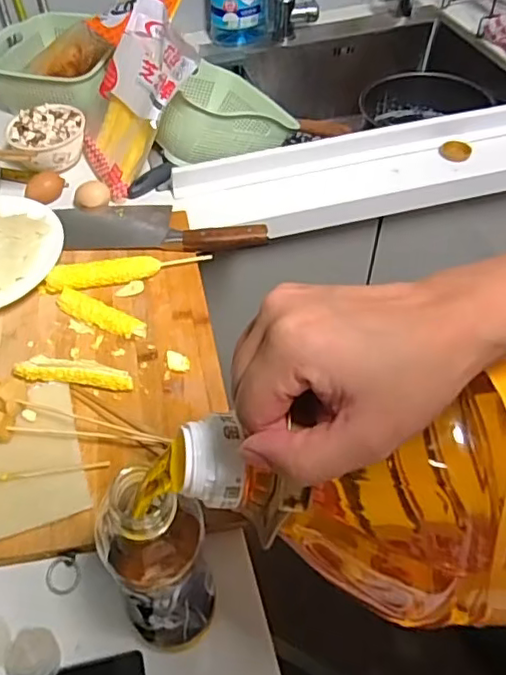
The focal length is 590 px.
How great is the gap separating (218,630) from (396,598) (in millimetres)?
234

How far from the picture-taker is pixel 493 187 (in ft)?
2.90

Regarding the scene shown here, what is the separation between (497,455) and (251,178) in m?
0.59

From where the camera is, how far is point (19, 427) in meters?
0.57

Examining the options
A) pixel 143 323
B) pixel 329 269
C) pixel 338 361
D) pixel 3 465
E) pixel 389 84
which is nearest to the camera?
pixel 338 361

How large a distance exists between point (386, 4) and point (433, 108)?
0.779 feet

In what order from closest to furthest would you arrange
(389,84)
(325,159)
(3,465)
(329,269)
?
(3,465)
(325,159)
(329,269)
(389,84)

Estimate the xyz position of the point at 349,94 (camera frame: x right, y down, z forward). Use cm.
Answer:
(20.5, -53.3, 123.9)

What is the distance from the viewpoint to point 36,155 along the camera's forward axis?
782 mm

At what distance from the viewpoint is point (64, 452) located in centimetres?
56.5

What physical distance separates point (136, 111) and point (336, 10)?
636 millimetres

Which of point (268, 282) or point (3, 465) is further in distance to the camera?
point (268, 282)

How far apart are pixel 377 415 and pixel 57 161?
727 mm

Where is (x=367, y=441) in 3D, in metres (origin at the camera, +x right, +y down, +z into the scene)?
(0.042, 0.037, 0.245)

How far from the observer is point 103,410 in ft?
1.95

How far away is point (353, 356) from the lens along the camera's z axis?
0.24m

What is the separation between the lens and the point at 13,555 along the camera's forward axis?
519 mm

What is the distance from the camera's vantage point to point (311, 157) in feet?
2.76

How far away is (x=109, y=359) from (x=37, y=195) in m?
0.32

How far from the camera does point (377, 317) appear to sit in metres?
0.25

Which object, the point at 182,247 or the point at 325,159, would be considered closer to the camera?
the point at 182,247

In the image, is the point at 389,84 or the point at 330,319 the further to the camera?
the point at 389,84

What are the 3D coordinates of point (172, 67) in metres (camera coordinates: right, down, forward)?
(-0.109, -0.366, 0.733)
